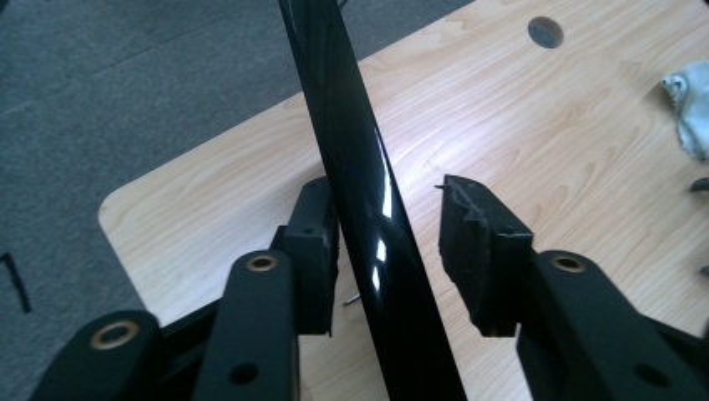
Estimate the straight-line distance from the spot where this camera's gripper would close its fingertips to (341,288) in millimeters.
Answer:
246

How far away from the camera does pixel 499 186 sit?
39.1 cm

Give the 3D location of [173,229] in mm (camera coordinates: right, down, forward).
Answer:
(-170, 27, 339)

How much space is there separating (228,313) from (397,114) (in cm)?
36.5

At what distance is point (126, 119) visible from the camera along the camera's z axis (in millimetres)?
1029

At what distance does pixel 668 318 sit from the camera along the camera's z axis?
37.3cm

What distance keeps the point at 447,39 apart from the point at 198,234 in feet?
1.18

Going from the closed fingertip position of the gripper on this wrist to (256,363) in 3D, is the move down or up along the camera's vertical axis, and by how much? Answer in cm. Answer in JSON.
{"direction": "down", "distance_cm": 2.1}

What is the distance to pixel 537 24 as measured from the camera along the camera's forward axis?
46.1 centimetres

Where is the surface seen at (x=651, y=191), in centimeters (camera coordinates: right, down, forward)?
(34.1, -1.1, 41.4)

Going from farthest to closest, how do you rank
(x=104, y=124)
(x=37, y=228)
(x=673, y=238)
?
(x=104, y=124), (x=37, y=228), (x=673, y=238)

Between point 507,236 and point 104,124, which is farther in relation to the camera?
point 104,124

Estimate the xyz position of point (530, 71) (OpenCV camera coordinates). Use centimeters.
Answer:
(21.5, -15.8, 43.9)

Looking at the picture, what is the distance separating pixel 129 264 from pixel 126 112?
2.943 ft

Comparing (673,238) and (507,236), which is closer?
(507,236)

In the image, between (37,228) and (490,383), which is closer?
(490,383)

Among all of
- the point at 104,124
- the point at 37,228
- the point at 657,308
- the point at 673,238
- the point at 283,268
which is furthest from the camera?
the point at 104,124

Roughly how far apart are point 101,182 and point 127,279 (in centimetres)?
27.6

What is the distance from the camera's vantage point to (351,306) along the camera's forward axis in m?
0.34

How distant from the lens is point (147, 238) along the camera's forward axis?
0.33 metres

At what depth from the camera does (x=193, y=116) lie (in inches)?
41.67

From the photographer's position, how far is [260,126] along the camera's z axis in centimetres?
37.8

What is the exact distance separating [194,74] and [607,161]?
1.08m

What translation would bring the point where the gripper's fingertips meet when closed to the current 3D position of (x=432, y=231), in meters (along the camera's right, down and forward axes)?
(0.069, 0.029, 0.256)

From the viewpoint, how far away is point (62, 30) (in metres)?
1.08

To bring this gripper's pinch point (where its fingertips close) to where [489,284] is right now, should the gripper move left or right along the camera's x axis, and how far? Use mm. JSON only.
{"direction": "right", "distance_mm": 20}

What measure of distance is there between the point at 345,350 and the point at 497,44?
39.4 centimetres
